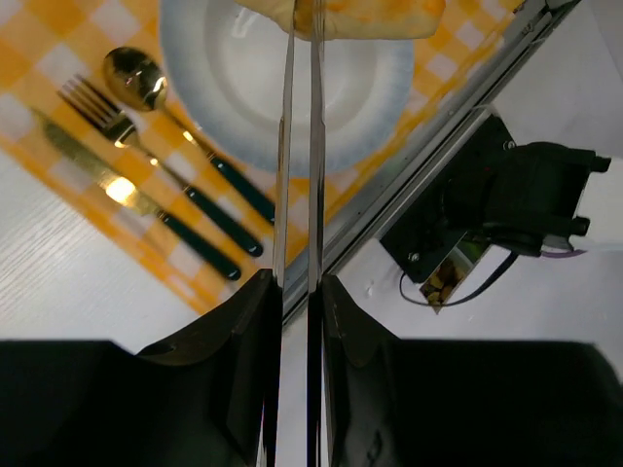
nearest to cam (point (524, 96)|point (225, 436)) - point (225, 436)
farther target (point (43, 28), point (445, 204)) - point (445, 204)
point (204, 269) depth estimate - 324 millimeters
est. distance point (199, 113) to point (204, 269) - 127 millimeters
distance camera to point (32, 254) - 284 millimeters
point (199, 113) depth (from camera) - 278 millimeters
